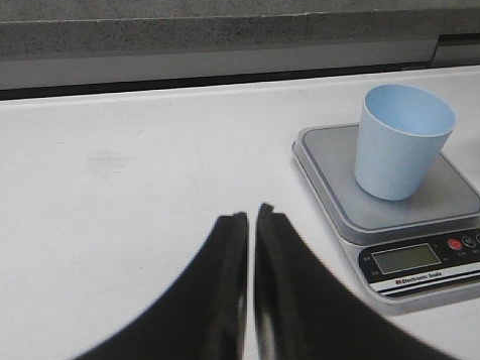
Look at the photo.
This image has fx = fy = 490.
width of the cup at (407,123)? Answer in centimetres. about 6.4 centimetres
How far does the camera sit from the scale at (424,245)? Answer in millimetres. about 420 millimetres
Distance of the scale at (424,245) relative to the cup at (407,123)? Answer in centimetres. about 10.7 centimetres
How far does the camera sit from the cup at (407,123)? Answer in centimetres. about 44.7 centimetres
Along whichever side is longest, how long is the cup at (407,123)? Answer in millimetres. about 101 millimetres
